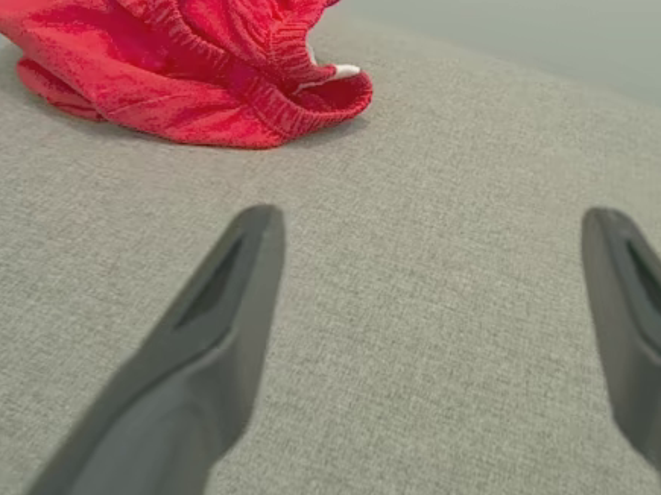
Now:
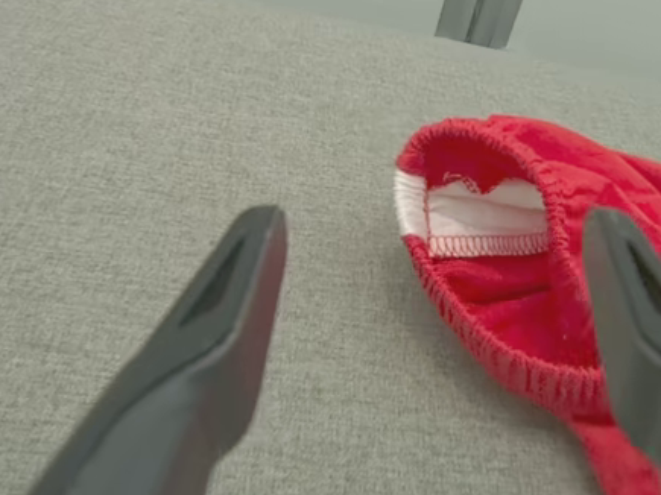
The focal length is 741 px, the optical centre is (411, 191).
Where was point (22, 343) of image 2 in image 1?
[498, 275]
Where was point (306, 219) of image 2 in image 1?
out of view
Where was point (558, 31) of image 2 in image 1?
out of view
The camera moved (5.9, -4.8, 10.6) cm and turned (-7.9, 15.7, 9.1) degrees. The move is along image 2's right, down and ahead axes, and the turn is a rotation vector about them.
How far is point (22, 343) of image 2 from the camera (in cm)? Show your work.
Same point in image 1: (498, 275)
Lens distortion: small
Without the rotation = (498, 275) rotated by (7.9, -15.7, -9.1) degrees = (298, 174)
Parallax in x = 298 - 22 = 276 px
Pixels from centre = 298 - 411 = -113 px
Depth = (focal length * move right - pixels from centre * move ahead) / parallax = (741 * 5.9 - (-113) * 10.6) / 276 = (4371.9 - (-1197.8)) / 276 = 5569.7 / 276 = 20.2 cm
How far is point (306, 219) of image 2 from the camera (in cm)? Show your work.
Same point in image 1: out of view, so can't triangulate
Depth ~ 26.1 cm
